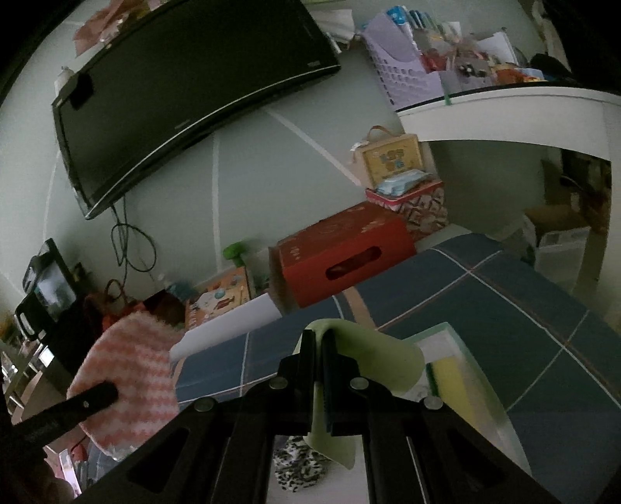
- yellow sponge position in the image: <448, 378>
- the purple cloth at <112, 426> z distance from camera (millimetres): Can't see any purple cloth.
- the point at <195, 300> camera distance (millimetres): 664
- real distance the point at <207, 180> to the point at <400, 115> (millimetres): 656
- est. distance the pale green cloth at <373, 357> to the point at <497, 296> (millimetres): 270
